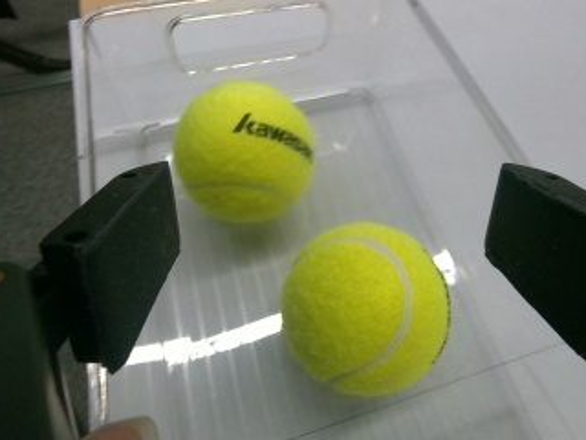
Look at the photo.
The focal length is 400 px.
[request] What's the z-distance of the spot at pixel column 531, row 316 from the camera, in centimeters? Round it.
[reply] 19 cm
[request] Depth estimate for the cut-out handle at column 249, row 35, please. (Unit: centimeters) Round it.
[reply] 28 cm
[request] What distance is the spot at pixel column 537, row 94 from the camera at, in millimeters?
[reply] 264 mm
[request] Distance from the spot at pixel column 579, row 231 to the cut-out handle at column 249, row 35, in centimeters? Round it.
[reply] 26 cm
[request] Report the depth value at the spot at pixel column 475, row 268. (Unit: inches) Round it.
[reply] 8 in
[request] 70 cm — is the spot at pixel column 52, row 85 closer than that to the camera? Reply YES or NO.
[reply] NO
